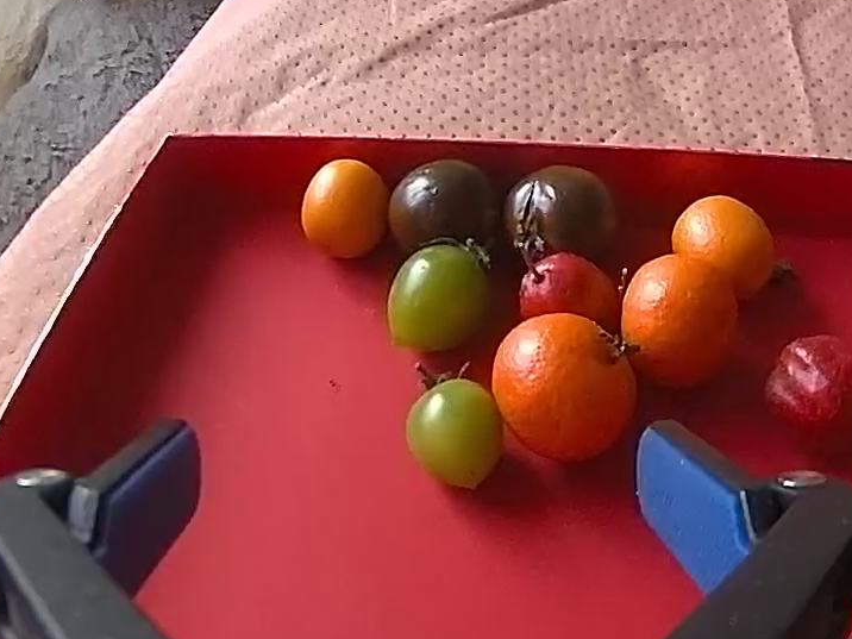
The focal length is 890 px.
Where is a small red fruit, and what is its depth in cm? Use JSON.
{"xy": [561, 286], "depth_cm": 25.5}
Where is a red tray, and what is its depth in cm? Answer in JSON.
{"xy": [323, 555], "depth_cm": 22.7}
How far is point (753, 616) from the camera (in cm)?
7.0
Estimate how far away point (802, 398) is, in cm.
22.4
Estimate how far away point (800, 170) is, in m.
0.290
